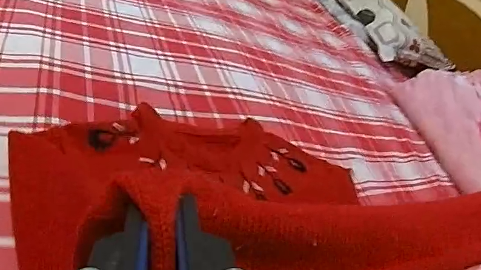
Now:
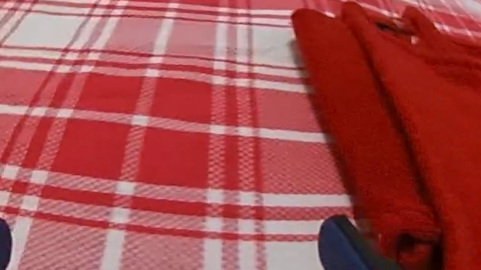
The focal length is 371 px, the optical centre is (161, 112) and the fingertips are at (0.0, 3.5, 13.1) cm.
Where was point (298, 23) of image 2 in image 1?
[12, 144]
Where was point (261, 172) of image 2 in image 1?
out of view
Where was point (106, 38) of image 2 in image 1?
out of view
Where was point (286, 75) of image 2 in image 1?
out of view
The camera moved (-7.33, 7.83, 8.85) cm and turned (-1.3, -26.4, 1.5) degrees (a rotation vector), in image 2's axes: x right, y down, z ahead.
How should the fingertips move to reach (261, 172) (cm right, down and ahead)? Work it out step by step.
In image 1: out of view, so can't triangulate
Depth by eye: about 16.9 cm
Right of the camera: about 4.7 cm
Down from the camera: about 2.9 cm
From the fingertips = (right, down, depth) - fingertips = (4.7, 2.9, 16.9) - (0.0, 3.5, 13.1) = (4.7, -0.6, 3.8) cm
Would the fingertips close on that exact spot? no
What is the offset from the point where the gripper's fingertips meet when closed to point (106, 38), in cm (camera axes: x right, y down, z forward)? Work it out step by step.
In image 1: out of view, so can't triangulate
Depth by eye: about 24.1 cm
Right of the camera = (x - centre x) * depth / focal length = (106 - 161) * 24.1 / 371 = -3.6 cm
Down from the camera = (y - centre y) * depth / focal length = (38 - 112) * 24.1 / 371 = -4.8 cm
From the fingertips = (right, down, depth) - fingertips = (-3.6, -4.8, 24.1) - (0.0, 3.5, 13.1) = (-3.6, -8.3, 11.0) cm
Would the fingertips close on that exact spot? no
